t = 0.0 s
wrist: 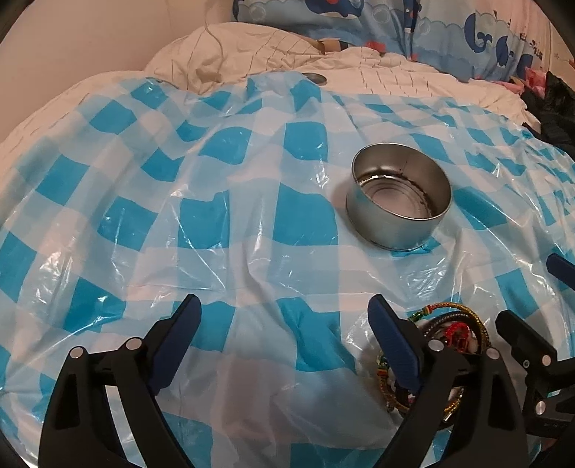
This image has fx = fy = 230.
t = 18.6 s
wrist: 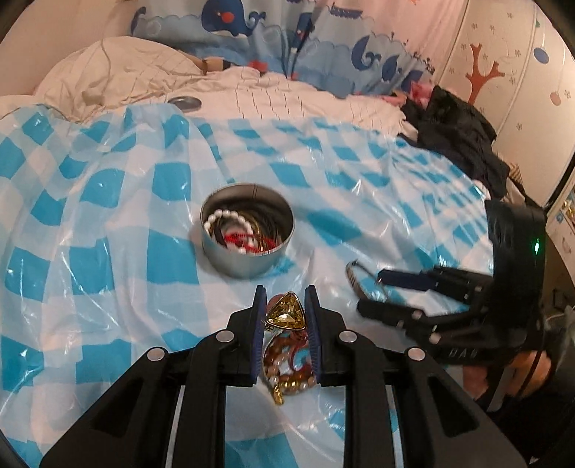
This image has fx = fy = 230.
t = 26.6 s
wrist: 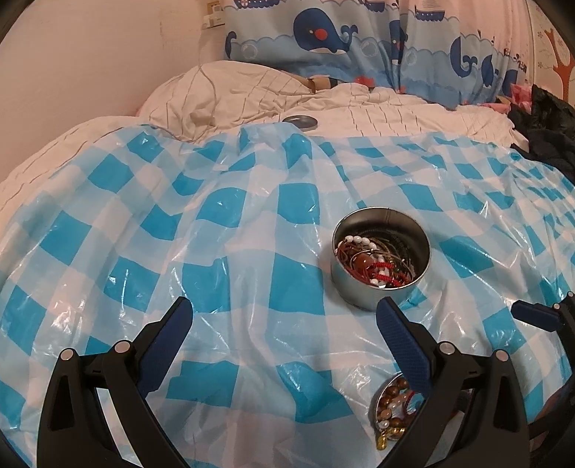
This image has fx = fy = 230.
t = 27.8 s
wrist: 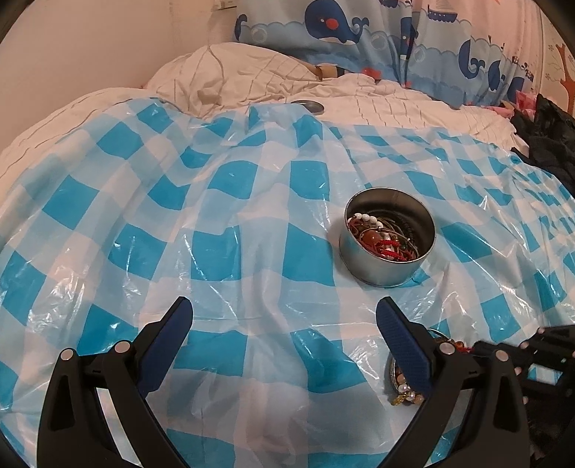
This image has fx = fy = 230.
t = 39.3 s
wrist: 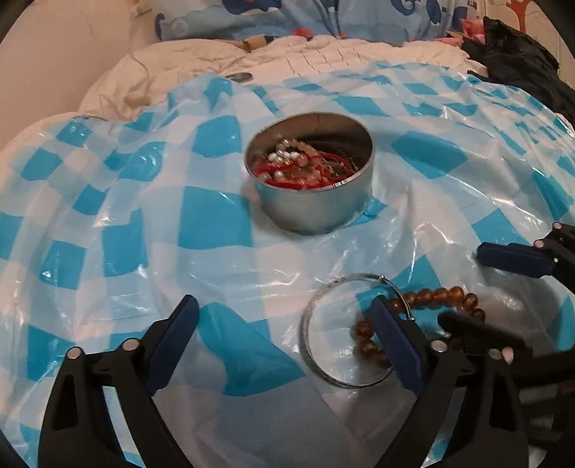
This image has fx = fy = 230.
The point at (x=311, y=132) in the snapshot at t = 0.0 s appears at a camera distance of 25.8 centimeters.
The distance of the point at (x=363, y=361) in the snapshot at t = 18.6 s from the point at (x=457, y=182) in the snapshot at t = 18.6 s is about 86.4 centimeters.
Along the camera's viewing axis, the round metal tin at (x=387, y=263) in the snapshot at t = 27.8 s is 18.7 centimeters out.
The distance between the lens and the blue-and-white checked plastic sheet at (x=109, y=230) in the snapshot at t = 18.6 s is 18.2 centimeters.
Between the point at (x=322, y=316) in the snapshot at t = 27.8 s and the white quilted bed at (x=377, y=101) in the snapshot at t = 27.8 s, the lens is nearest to the point at (x=322, y=316) in the snapshot at t = 27.8 s.
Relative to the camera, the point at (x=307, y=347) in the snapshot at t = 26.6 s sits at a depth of 17.6 centimeters.
